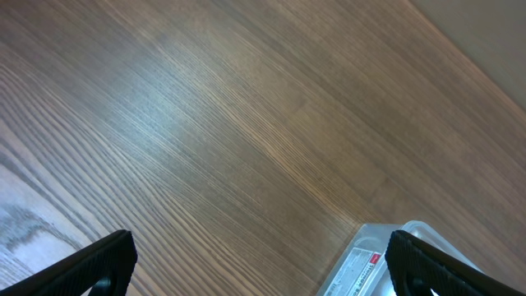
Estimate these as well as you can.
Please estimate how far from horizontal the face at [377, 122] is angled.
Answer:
Approximately 0 deg
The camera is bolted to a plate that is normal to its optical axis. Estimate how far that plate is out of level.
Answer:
Approximately 16 deg
